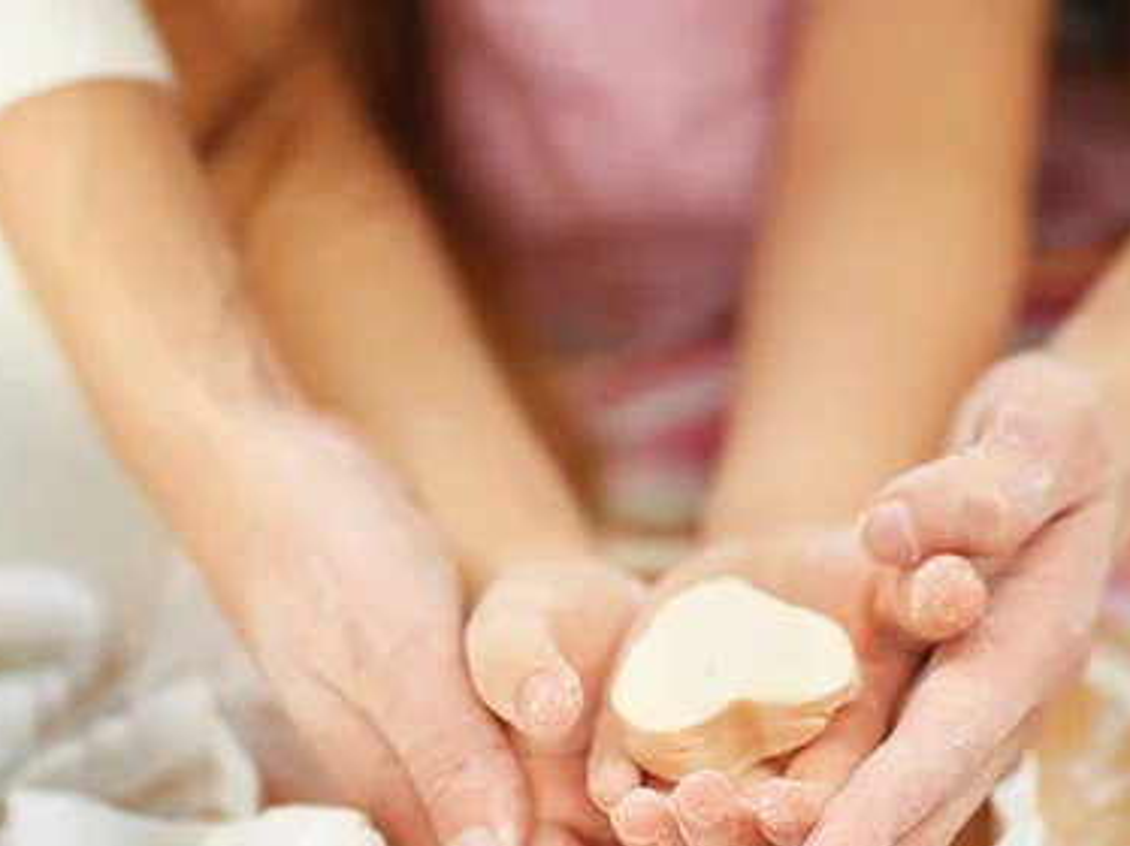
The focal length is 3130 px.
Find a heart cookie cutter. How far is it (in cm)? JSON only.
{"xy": [4, 663], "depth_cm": 83.8}
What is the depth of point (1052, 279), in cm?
99.9
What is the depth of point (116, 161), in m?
0.779
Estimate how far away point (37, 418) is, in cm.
95.0
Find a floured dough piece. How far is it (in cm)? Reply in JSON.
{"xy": [729, 681], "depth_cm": 66.3}
